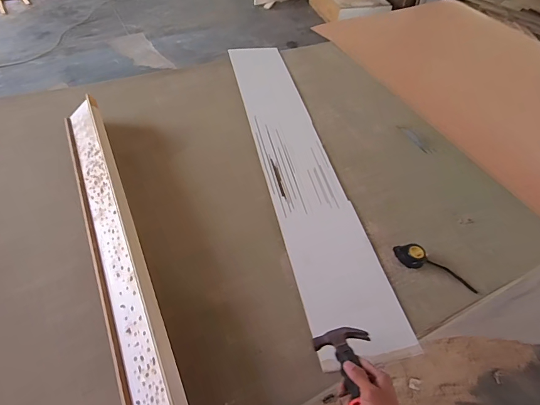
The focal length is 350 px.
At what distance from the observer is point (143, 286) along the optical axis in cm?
68.2

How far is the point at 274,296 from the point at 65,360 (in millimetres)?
417

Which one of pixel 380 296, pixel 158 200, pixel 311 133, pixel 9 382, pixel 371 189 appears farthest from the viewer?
pixel 311 133

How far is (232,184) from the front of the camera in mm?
971

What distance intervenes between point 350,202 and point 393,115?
41.4 cm

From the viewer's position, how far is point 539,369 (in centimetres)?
137.6

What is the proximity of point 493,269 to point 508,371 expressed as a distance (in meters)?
0.778

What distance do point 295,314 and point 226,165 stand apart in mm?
468

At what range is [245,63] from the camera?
136.2cm

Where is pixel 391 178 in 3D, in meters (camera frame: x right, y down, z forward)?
(0.353, -0.069, 1.023)

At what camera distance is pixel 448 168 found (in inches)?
39.97

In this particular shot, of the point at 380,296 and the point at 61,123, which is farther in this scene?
the point at 61,123

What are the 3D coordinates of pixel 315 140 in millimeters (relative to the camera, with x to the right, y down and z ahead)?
(146, -196, 1117)

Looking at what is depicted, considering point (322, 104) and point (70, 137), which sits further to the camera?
point (322, 104)

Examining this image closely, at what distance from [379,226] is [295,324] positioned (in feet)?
1.160

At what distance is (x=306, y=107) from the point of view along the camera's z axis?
48.61 inches

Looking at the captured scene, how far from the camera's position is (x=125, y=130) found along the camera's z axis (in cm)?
99.6

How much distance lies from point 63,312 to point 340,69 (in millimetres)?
1178

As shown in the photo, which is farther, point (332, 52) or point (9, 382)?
point (332, 52)

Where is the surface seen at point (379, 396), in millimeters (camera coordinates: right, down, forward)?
(162, 288, 521)

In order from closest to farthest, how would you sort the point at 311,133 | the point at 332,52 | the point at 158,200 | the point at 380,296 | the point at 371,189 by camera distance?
the point at 380,296 < the point at 158,200 < the point at 371,189 < the point at 311,133 < the point at 332,52

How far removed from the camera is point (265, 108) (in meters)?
1.206

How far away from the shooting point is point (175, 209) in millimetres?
879
